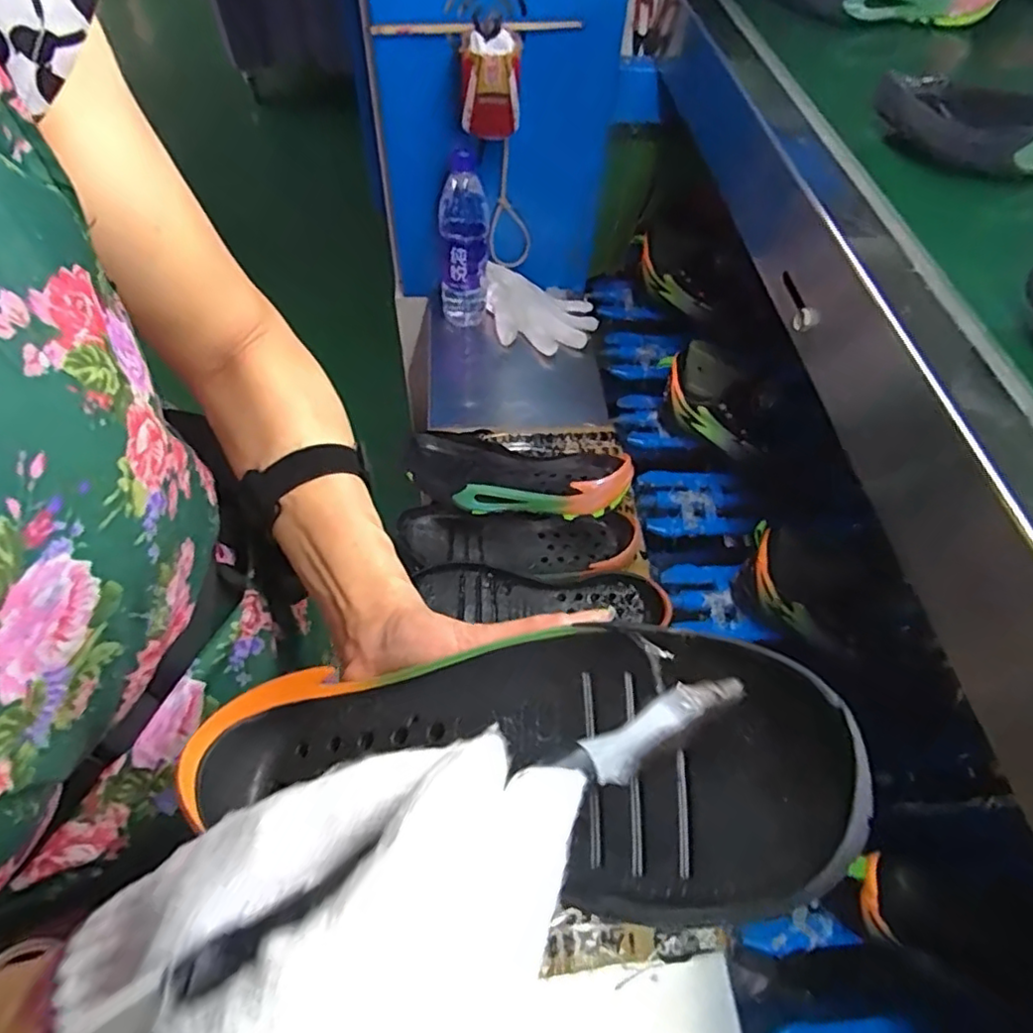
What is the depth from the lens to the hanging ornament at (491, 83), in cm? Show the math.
Edges: (501, 27), (496, 141)
Physical size across the line of sight ≈ 12.6 cm
Size in the image = sqrt((501 - 496)^2 + (141 - 27)^2) = 114 px
Focal length ≈ 630 px
Distance = focal length * physical size / size in the image = 630 * 12.6 / 114 = 69.6 cm
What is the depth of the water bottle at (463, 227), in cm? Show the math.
Edges: (463, 148), (463, 327)
Physical size across the line of sight ≈ 24.0 cm
Size in the image = 327 - 148 = 179 px
Distance = focal length * physical size / size in the image = 630 * 24.0 / 179 = 84.5 cm
